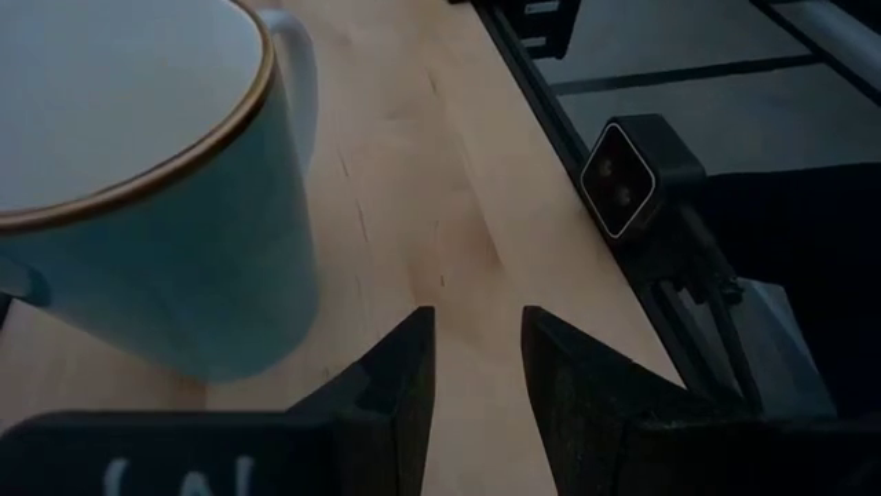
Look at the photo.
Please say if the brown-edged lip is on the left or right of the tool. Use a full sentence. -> Relative to my fingers, the brown-edged lip is on my left.
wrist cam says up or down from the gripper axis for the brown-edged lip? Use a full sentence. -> In this camera frame, the fingers aim at the brown-edged lip once they move up.
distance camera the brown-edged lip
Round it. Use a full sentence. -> The image puts the brown-edged lip at a depth of 8cm.
